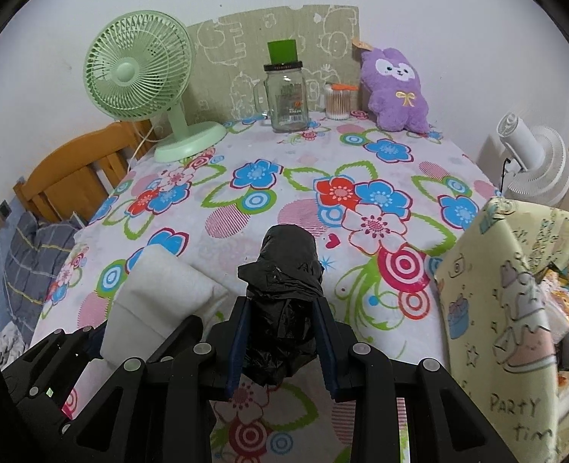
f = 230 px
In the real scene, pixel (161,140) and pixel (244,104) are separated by 9 inches, point to point.
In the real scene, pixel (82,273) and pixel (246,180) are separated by 11 inches, point to point.
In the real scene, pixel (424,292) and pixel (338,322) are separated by 5 inches, point to point.
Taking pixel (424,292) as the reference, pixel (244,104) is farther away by 14 inches.
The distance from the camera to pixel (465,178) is 11 inches.
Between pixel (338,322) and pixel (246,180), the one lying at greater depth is pixel (246,180).
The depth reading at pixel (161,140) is 19 inches.
